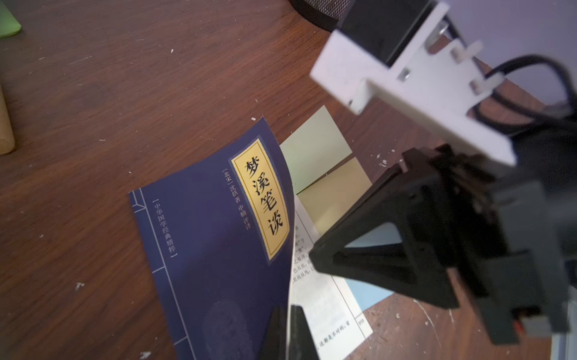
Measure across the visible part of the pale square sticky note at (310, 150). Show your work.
Physical span ≈ 5.7 cm
Edge pixels: (295, 131), (327, 171)
Span in the image = √((327 − 295)² + (171 − 131)²) = 51 px
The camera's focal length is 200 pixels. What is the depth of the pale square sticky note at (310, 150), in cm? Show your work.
Depth = focal length × physical span / span in the image = 200 × 5.7 / 51 = 22.4 cm
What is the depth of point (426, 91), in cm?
9.0
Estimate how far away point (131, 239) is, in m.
0.159
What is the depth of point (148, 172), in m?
0.181
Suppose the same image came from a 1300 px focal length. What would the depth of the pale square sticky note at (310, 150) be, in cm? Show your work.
Depth = focal length × physical span / span in the image = 1300 × 5.7 / 51 = 145.3 cm
